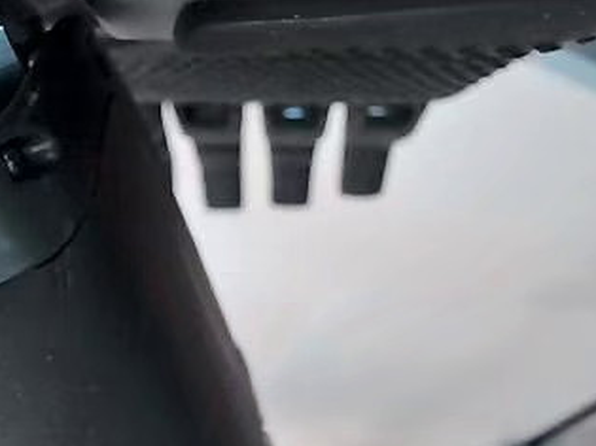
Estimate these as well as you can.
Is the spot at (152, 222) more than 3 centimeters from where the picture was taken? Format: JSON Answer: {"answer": true}
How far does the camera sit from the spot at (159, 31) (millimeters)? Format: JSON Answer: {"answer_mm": 68}
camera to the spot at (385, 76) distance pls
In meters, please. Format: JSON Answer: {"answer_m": 0.082}
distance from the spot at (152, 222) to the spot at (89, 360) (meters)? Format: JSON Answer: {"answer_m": 0.019}
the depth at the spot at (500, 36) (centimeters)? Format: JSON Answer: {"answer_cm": 7.1}
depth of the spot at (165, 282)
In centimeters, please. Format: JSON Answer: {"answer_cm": 7.2}
